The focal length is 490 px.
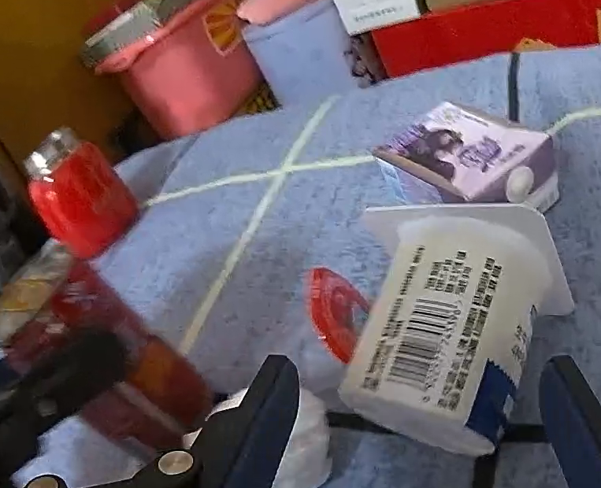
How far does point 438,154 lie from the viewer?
0.200 meters

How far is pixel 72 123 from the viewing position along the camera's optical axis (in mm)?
762

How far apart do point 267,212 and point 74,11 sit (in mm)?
717

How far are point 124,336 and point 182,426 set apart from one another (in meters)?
0.043

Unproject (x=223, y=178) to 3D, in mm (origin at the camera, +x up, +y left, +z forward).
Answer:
(50, 61, 372)

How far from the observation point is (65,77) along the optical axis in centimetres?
74.3

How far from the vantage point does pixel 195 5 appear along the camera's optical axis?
2.315 feet

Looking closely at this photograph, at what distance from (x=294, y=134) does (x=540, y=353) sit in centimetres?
27.1

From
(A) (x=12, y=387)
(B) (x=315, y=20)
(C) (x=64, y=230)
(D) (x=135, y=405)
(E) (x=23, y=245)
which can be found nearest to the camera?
(A) (x=12, y=387)

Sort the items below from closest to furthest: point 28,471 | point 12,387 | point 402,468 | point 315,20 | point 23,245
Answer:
point 12,387 → point 402,468 → point 28,471 → point 23,245 → point 315,20

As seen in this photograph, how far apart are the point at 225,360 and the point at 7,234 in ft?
1.481

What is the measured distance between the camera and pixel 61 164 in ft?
1.211

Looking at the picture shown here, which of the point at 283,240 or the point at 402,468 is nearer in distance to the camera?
the point at 402,468

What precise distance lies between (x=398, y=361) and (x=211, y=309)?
15.7cm

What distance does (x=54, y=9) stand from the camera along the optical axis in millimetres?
710

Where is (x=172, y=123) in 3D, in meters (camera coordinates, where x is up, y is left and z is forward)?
(0.203, 0.227, 0.799)

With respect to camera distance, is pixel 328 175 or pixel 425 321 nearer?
pixel 425 321

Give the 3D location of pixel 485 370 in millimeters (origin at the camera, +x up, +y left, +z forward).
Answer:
(-32, -45, 113)

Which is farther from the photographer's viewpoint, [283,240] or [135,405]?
[283,240]

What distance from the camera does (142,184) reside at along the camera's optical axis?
0.459m

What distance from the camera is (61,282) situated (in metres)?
0.148

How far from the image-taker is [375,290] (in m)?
0.211

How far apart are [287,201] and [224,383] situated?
0.127 meters
